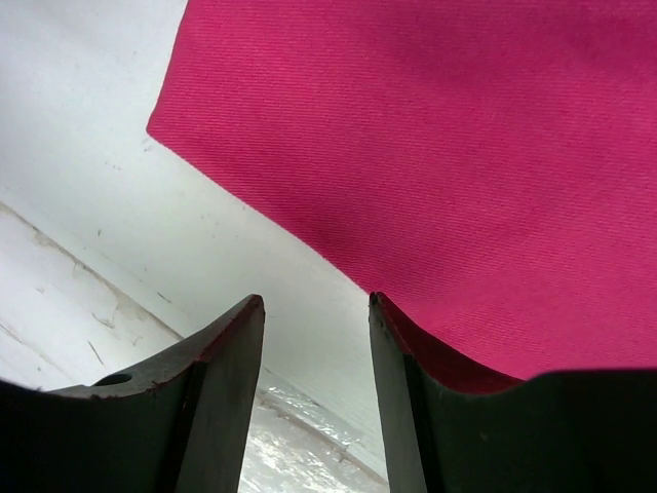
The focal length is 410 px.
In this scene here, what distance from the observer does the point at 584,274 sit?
0.170 meters

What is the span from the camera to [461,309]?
19.1 cm

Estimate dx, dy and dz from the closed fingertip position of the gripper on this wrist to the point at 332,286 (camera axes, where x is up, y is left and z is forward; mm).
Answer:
(0, -6, 61)

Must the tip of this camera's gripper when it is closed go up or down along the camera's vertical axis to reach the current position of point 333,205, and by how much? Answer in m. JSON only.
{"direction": "up", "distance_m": 0.039}

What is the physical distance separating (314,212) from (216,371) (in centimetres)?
11.4

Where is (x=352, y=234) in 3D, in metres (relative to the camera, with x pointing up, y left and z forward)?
(0.007, -0.010, 0.192)

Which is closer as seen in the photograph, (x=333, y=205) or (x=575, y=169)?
(x=575, y=169)

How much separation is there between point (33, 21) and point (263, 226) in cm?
16.9

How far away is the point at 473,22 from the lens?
0.502 ft

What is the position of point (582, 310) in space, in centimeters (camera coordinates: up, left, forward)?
(-2.7, -11.0, 17.6)

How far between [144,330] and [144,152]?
113mm

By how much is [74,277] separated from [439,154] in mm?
243

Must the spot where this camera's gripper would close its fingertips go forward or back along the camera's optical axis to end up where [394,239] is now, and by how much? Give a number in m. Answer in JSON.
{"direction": "forward", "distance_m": 0.039}

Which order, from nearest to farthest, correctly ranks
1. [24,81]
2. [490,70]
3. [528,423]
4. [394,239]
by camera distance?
[528,423] → [490,70] → [394,239] → [24,81]

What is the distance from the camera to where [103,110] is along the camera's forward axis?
0.222 meters

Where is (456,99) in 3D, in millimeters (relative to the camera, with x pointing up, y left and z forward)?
(61, -51, 164)

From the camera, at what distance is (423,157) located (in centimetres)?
17.5

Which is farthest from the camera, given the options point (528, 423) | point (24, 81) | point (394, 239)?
point (24, 81)

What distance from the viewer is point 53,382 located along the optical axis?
305 mm

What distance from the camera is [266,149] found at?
18.9cm

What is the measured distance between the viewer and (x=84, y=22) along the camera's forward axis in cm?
20.9

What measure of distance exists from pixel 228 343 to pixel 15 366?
1.038ft

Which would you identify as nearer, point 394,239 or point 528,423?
point 528,423

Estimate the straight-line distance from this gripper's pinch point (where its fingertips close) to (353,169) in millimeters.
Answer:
67

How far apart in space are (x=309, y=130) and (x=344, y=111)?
0.059 feet

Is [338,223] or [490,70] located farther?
[338,223]

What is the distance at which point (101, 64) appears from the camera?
0.214 m
